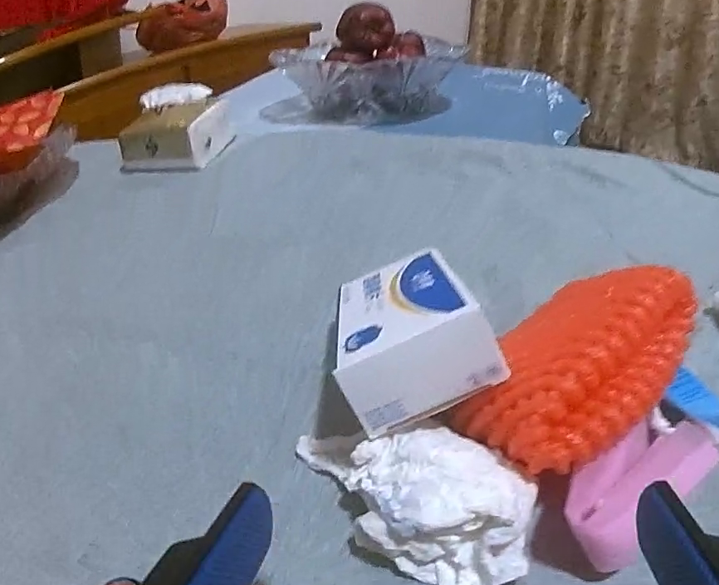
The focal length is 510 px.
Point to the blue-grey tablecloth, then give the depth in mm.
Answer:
[119, 350], 284 mm

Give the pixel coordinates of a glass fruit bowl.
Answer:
[369, 69]

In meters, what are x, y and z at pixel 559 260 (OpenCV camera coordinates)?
(0.131, -0.023, 0.321)

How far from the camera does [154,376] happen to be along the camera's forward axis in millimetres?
262

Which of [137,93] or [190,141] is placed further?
[137,93]

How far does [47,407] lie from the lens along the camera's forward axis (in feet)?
0.82

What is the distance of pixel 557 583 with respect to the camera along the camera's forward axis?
149 millimetres

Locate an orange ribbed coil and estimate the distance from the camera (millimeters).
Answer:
[584, 369], 160 millimeters

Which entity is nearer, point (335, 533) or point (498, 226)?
point (335, 533)

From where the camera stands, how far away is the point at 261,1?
160.3 centimetres

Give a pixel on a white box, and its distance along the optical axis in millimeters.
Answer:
(413,344), 171 millimeters

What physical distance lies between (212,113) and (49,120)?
8.79 inches

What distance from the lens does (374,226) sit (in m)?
0.38

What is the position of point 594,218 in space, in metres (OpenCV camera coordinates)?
(0.178, -0.061, 0.362)

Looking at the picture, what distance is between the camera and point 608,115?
1.99m

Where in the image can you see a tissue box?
(177, 126)

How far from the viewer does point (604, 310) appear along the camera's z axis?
6.92 inches

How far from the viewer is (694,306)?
183 mm

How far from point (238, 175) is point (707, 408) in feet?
1.46

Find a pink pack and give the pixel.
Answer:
(634, 486)

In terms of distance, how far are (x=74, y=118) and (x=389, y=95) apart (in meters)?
0.85

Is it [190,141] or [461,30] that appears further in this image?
[461,30]

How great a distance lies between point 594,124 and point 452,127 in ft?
5.96
